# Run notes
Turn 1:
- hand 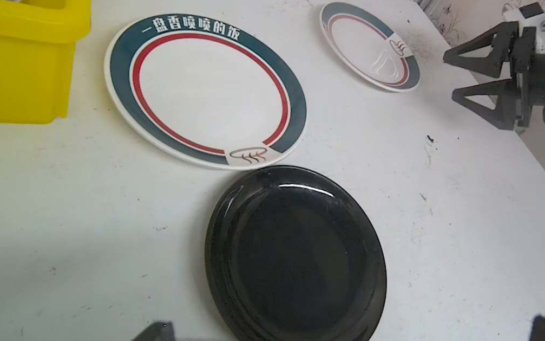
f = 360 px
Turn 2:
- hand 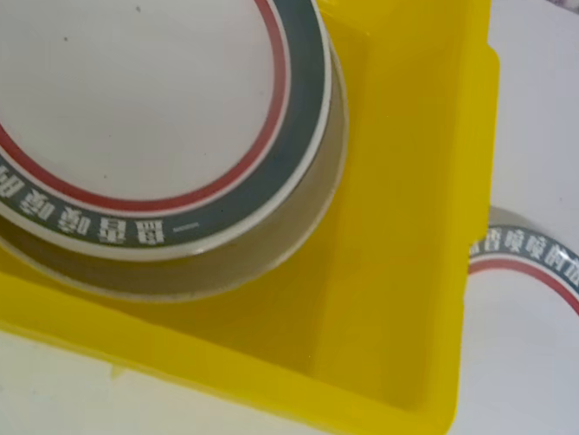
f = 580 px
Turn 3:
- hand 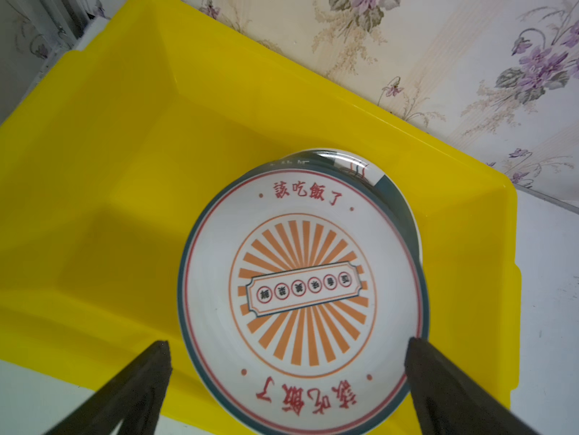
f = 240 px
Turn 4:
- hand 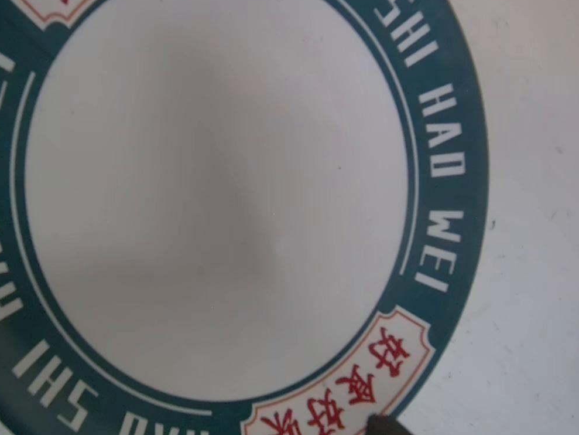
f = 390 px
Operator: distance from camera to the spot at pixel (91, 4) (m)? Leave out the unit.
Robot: 0.098
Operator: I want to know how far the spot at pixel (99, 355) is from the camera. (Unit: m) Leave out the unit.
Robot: 0.106
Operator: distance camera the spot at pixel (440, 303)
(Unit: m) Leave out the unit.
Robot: 0.162
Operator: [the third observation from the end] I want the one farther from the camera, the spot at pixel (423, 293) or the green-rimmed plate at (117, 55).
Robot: green-rimmed plate at (117, 55)
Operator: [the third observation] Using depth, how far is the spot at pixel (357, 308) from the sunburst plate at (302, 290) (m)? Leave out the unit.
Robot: 0.039
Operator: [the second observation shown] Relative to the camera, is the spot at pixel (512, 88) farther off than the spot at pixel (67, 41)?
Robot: yes
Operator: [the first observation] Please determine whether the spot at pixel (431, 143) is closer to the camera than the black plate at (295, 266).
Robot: no
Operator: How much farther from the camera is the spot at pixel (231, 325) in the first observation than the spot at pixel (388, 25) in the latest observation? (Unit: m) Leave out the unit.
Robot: 0.101
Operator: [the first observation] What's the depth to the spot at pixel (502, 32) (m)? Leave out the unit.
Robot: 0.353
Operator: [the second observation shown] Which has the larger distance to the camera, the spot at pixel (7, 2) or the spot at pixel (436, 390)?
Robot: spot at pixel (7, 2)
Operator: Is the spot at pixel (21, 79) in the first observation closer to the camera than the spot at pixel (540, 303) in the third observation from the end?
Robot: yes
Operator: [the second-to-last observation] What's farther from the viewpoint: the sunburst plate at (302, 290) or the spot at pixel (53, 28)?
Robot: spot at pixel (53, 28)
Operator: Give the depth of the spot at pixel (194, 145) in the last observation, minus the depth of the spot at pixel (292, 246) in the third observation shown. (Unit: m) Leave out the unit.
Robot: -0.066
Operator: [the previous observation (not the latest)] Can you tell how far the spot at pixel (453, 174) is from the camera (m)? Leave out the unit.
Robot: 0.235
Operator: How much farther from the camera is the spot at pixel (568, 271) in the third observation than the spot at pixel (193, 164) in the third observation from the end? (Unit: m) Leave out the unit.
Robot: 0.092
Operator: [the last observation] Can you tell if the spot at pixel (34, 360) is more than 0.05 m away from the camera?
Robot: yes
